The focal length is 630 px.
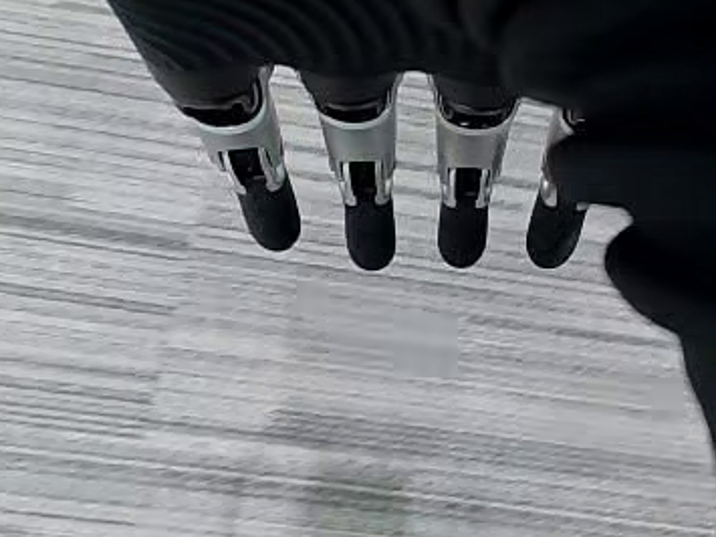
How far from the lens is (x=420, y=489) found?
52.7 cm

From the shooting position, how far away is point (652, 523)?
51.4 centimetres

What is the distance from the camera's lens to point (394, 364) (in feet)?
1.903

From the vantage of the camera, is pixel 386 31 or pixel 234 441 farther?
pixel 234 441

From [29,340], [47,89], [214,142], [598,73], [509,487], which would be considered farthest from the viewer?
[47,89]

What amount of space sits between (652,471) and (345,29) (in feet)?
1.859

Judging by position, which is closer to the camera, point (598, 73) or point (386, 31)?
point (598, 73)

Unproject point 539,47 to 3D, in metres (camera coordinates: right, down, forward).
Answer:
(0.017, -0.021, 0.064)

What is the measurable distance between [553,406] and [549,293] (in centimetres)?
11.6

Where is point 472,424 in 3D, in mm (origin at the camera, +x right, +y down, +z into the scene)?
(105, 142, 554)

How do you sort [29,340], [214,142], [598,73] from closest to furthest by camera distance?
[598,73]
[214,142]
[29,340]

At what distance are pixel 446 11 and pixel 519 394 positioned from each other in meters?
0.536

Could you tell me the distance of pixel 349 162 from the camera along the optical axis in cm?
17.2

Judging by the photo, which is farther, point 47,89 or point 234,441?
point 47,89

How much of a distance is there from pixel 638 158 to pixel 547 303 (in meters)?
0.575

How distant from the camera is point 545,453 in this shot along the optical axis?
543 mm

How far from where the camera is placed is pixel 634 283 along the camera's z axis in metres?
0.067

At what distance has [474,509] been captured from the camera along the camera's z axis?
51.9cm

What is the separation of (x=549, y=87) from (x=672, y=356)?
1.979ft

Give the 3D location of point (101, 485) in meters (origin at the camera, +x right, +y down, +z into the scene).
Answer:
(-0.215, 0.183, 0.528)

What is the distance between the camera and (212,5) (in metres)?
0.086

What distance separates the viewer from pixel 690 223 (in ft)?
0.195

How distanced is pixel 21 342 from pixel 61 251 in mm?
93
